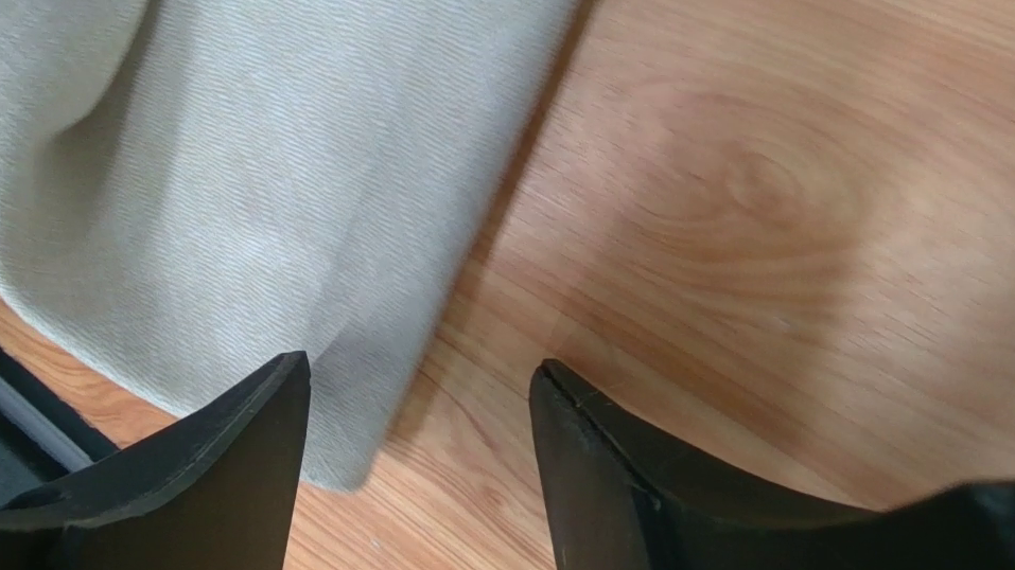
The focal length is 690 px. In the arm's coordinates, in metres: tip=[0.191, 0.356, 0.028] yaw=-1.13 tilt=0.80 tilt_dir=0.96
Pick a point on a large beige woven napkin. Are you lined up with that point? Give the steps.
Large beige woven napkin: pixel (219, 93)
Where the gripper would land if lowered vertically: (452, 354)
Offset right in the picture ≈ -0.056 m
Offset up in the picture ≈ 0.062 m
Picture right, in the arm's axes = (cos(yaw), sin(yaw)) = (cos(-1.13), sin(-1.13)) = (0.427, -0.904)
Picture up, in the arm's axes = (-sin(yaw), cos(yaw)) = (0.904, 0.427)
Move = offset right * picture right + offset up * picture up = -0.056 * (0.427, -0.904) + 0.062 * (0.904, 0.427) = (0.032, 0.077) m
Target = tip + move = (0.191, 0.356) + (0.032, 0.077) = (0.223, 0.433) m
Distance to move = sqrt(0.032^2 + 0.077^2) = 0.083 m
Lined up (within 0.02 m)? 0.083 >= 0.02, so no
